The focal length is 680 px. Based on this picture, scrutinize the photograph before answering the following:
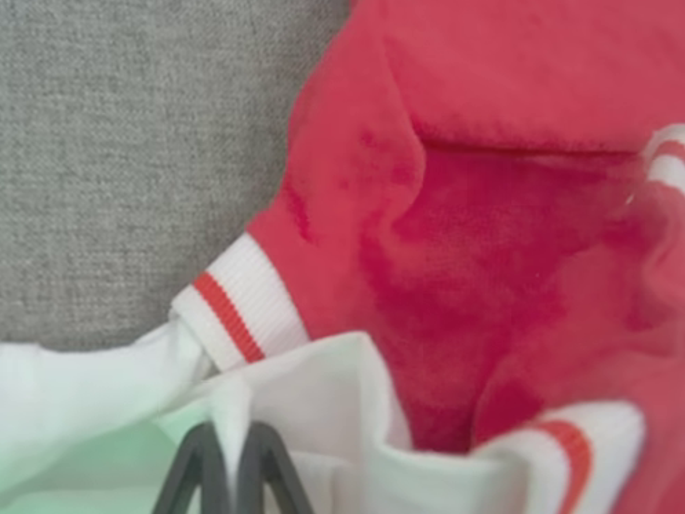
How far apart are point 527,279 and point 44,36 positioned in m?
0.13

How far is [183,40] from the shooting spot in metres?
0.16

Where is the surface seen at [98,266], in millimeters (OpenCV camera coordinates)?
(-50, 2, 134)

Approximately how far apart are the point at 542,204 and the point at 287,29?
8.0cm

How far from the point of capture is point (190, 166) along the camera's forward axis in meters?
0.15

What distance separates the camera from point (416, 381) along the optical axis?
15.5cm

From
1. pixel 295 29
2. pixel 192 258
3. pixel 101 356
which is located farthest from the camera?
pixel 295 29

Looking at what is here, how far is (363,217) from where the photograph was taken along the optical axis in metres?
0.16

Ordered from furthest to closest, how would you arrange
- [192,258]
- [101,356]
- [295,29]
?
[295,29] → [192,258] → [101,356]

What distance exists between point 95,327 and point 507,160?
0.12 m

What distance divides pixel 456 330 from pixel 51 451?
0.10m

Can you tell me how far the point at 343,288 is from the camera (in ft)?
0.49

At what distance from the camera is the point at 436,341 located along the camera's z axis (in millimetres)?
162

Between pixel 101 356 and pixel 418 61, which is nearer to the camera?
pixel 101 356

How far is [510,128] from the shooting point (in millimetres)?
185

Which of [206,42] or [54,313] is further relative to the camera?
[206,42]

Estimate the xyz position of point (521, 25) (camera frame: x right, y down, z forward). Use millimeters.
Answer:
(49, -64, 205)

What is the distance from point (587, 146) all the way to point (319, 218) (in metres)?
0.09

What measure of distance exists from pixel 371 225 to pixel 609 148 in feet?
0.26

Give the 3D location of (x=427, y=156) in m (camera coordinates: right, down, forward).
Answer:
(0.020, -0.025, 0.178)

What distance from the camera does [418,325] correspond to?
161mm

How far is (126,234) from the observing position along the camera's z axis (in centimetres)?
13.8

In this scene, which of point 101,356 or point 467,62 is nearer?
point 101,356
